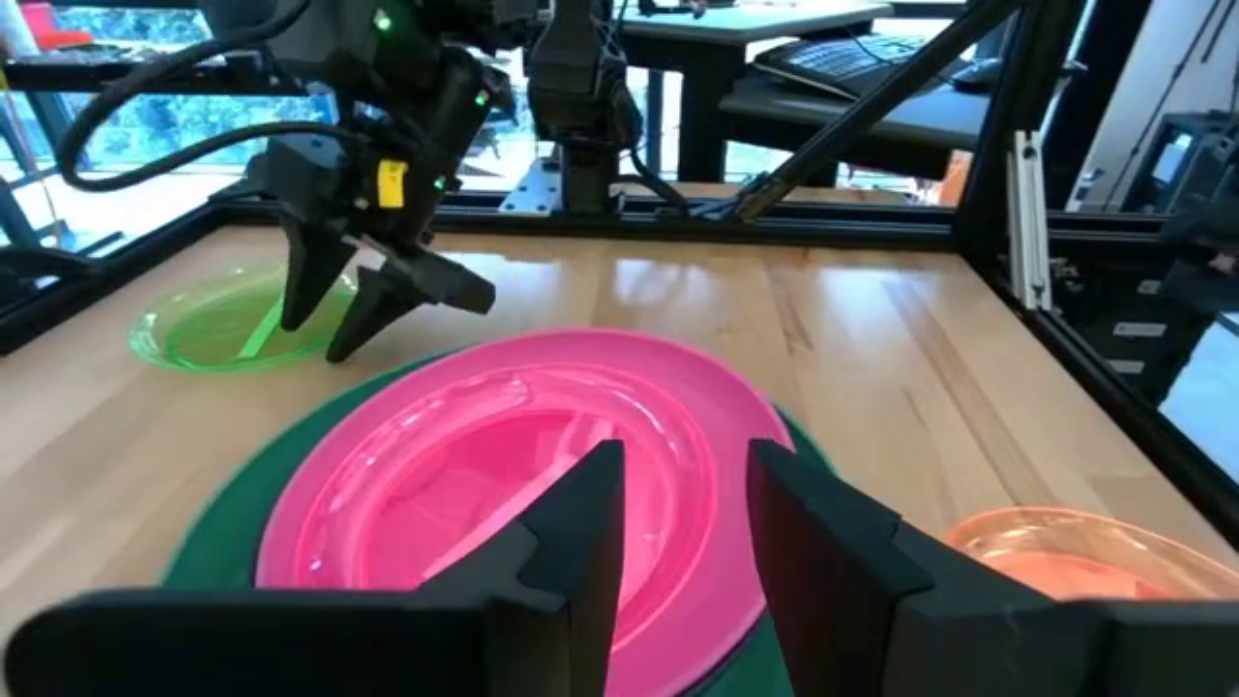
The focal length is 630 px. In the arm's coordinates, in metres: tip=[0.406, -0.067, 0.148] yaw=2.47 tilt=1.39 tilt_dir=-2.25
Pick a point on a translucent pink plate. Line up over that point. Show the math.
Translucent pink plate: pixel (450, 452)
Going straight down, the gripper lands: below the image
Offset right in the image ≈ -0.082 m
Offset up in the image ≈ 0.128 m
Image right, in the arm's axes = (cos(yaw), sin(yaw)) = (cos(2.47), sin(2.47)) = (-0.783, 0.622)
Image up, in the arm's axes = (-sin(yaw), cos(yaw)) = (-0.622, -0.783)
Move = offset right × image right + offset up × image up = -0.082 × (-0.783, 0.622) + 0.128 × (-0.622, -0.783) = (-0.015, -0.151) m
Goal = tip + move = (0.406, -0.067) + (-0.015, -0.151) = (0.391, -0.218) m
Length of the move = √((-0.015)² + (-0.151)²) = 0.152 m
Lined up before the move (within 0.02 m)? 0.152 ≥ 0.02, so no
